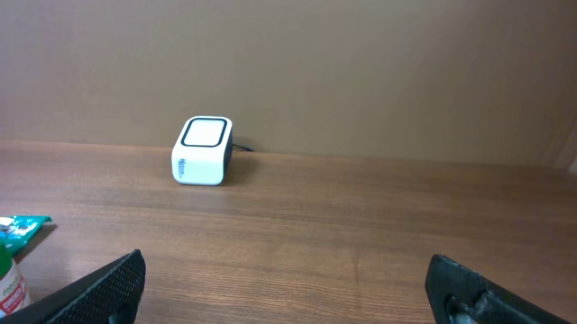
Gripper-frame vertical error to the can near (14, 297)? Down: 133 mm.
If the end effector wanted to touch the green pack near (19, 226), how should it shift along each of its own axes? Left: 341 mm, down: 158 mm, forward: 227 mm.
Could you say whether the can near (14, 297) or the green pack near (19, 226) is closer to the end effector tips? The can.
